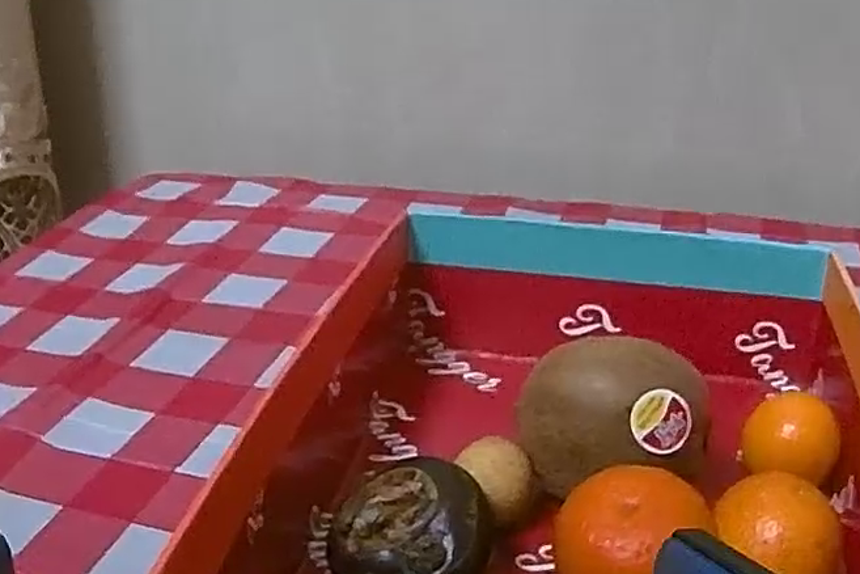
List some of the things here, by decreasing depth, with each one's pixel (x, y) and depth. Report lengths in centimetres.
- orange fruit: [795, 433], 27.8 cm
- small tan fruit: [503, 472], 27.4 cm
- brown round fruit: [589, 405], 26.8 cm

